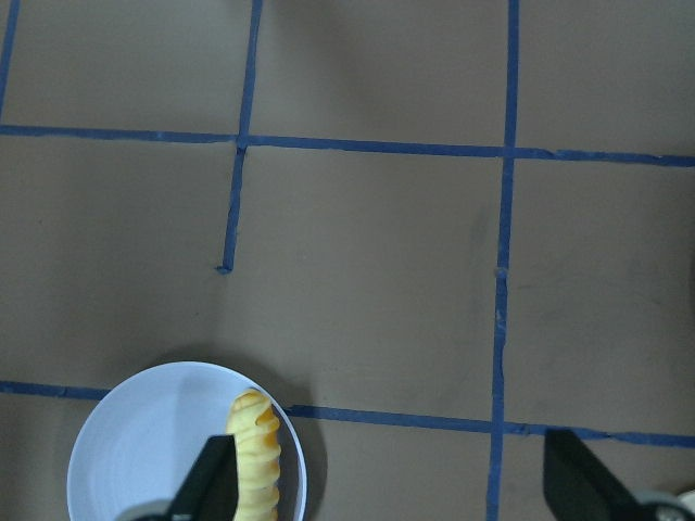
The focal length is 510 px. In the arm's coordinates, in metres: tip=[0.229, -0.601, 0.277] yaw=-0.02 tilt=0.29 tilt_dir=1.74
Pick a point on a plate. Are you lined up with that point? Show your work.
Plate: pixel (138, 444)
Spot straight below the gripper: (384, 382)
Offset right in the image ≈ -0.216 m
Offset up in the image ≈ -0.049 m
Image right, in the arm's axes = (cos(yaw), sin(yaw)) = (cos(-0.02), sin(-0.02)) = (1.000, -0.020)
Image up, in the arm's axes = (-sin(yaw), cos(yaw)) = (0.020, 1.000)
Move = offset right · image right + offset up · image up = -0.216 · (1.000, -0.020) + (-0.049) · (0.020, 1.000) = (-0.217, -0.045) m
Target = tip + move = (0.229, -0.601) + (-0.217, -0.045) = (0.012, -0.646) m
Length of the move = √((-0.217)² + (-0.045)²) = 0.222 m
Lined up (within 0.02 m)? 0.222 ≥ 0.02, so no
